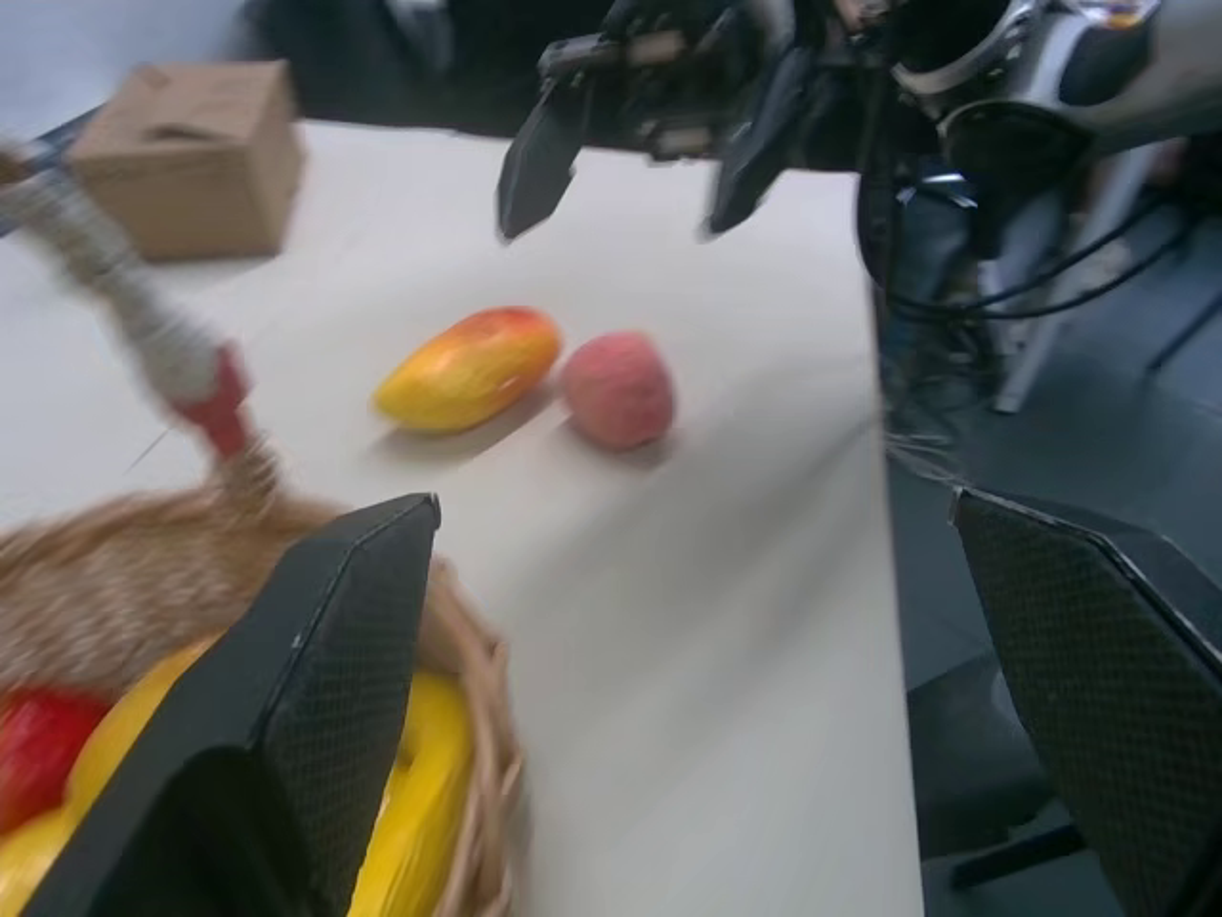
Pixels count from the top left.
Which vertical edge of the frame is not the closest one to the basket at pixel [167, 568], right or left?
Right.
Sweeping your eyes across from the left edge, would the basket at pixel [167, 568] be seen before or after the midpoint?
Before.
